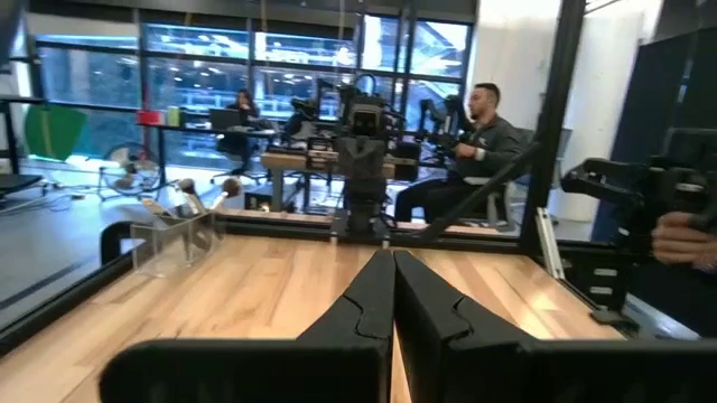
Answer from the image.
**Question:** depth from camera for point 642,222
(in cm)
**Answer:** 76.4 centimeters

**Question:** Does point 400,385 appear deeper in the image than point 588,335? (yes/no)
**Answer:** no

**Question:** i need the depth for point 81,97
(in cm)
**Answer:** 429.4 centimeters

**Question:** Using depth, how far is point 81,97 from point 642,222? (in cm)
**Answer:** 545.7 centimeters

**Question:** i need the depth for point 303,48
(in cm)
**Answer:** 425.9 centimeters

